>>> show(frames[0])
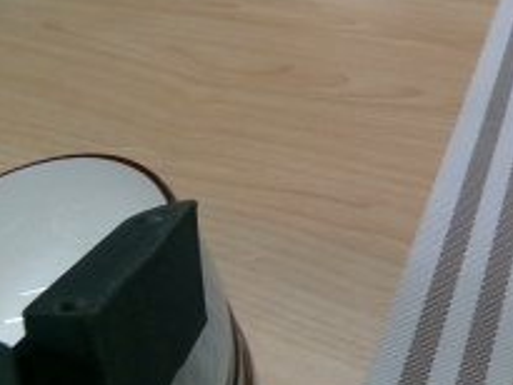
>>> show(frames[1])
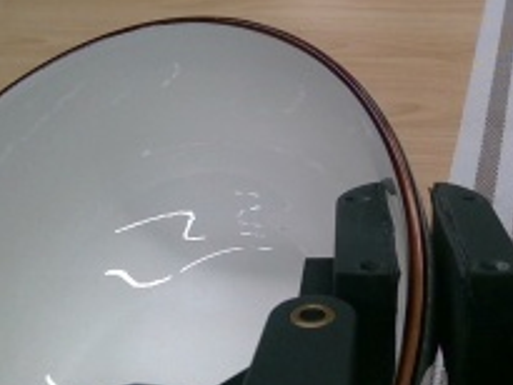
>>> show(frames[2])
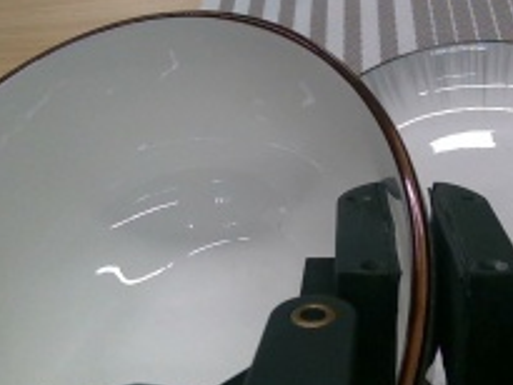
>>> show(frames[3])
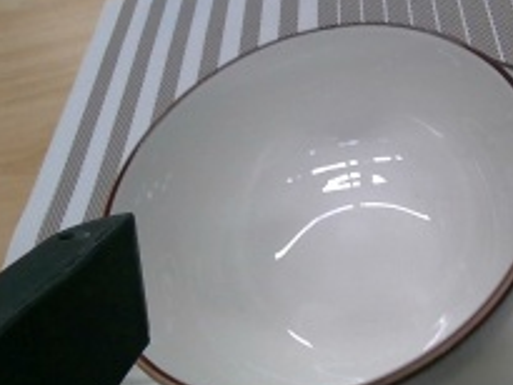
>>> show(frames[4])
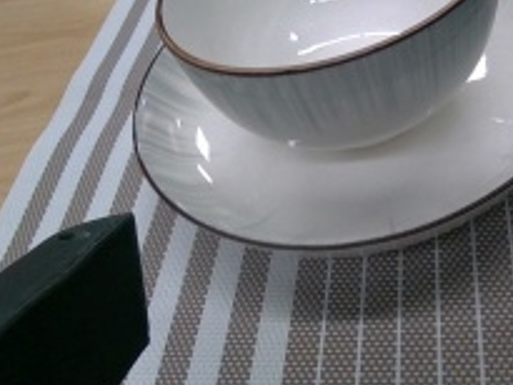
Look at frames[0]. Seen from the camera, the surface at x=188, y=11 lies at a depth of 44.4 centimetres.
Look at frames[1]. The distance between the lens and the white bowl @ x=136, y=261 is 18.8 centimetres.
